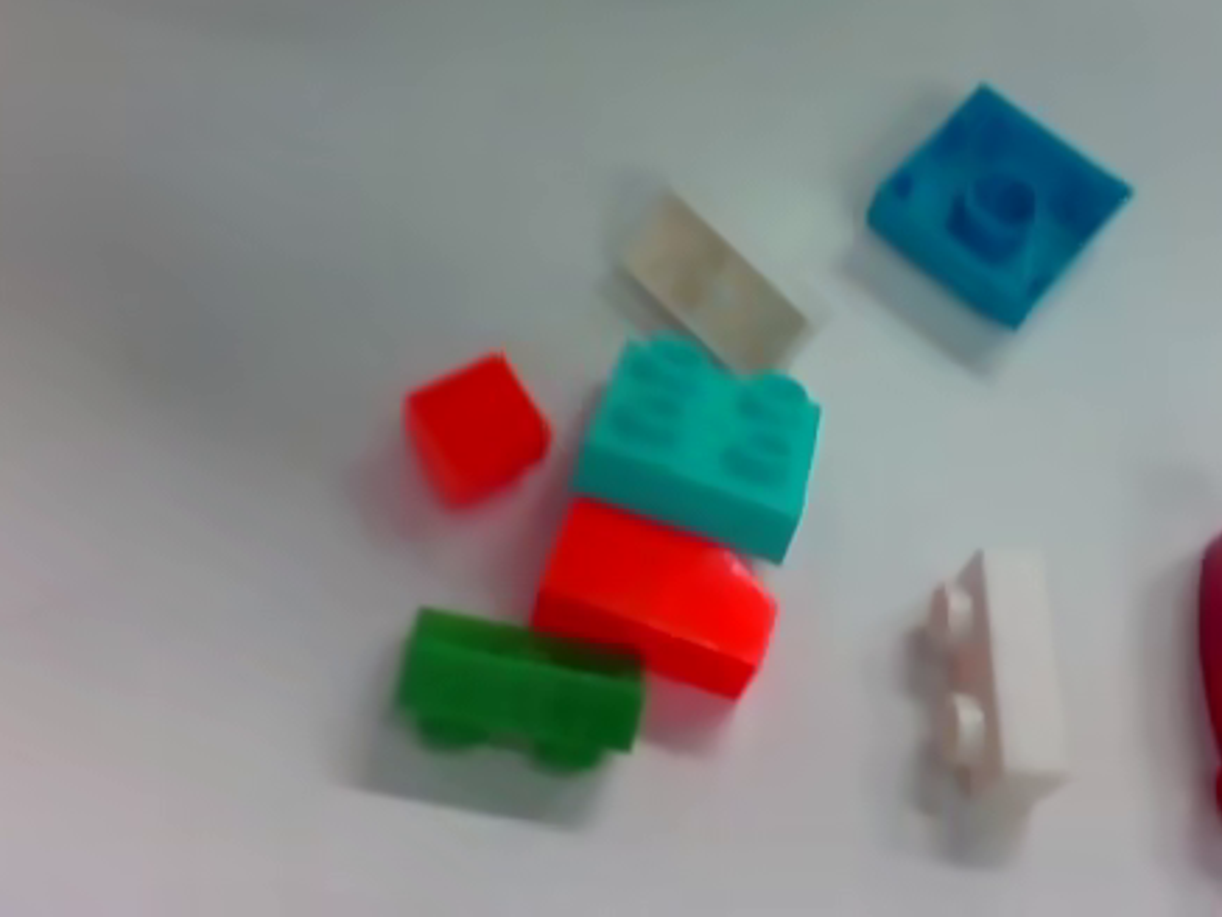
Query: Whats the length of the red block near x=633, y=582
Measure in millimeters.
Result: 30 mm.
Query: Does a 72 mm opening suffice to grasp the teal block near x=700, y=448 across its width?
Result: Yes.
Query: What's the depth of the red block near x=633, y=582 in this frame? Measure in millimeters.
Result: 226 mm.
Query: Estimate the red block near x=633, y=582's real width, not how big it looks in the image. Measure in millimeters.
Result: 17 mm.
Query: Along the viewing direction, how far away is the teal block near x=700, y=448? Measure in millimeters.
Result: 234 mm.
